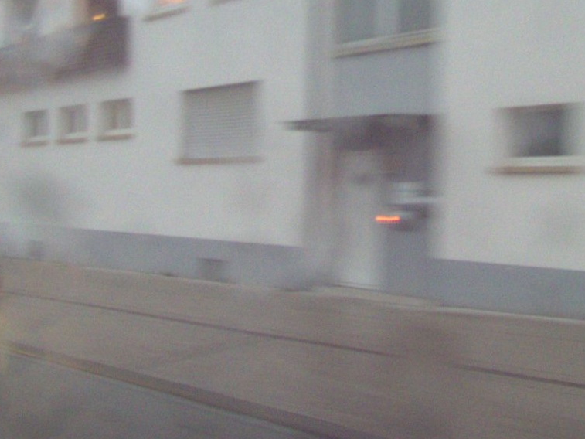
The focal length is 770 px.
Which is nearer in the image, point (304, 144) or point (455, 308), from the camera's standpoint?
point (455, 308)

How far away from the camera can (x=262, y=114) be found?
12.7m

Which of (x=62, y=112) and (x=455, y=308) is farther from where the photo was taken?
(x=62, y=112)

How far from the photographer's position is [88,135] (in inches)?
653

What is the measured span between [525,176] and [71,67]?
1120cm

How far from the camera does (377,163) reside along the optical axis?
11.3 metres

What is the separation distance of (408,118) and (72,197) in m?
9.17

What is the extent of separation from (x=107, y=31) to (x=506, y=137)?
8.98 meters

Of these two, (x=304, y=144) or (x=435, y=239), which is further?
(x=304, y=144)

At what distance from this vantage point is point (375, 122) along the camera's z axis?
11169 mm

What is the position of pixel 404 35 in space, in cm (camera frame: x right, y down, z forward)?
(160, -255, 1084)

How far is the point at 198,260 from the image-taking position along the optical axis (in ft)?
45.9

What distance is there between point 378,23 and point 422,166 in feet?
7.05

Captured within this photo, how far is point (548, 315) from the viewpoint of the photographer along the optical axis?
29.9 ft

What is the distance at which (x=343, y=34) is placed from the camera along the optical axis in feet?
38.6

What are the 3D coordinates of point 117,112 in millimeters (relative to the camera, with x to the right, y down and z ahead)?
(-3778, -2245, 16555)

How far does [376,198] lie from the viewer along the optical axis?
1136 centimetres

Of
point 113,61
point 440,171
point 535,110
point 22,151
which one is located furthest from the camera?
point 22,151

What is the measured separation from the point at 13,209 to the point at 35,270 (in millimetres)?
3499

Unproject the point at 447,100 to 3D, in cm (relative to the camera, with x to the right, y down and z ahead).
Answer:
(205, -154, 1016)

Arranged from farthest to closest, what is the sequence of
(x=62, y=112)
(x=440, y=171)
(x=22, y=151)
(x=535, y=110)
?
(x=22, y=151) → (x=62, y=112) → (x=440, y=171) → (x=535, y=110)

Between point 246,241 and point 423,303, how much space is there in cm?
375

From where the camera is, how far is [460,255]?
33.0 feet
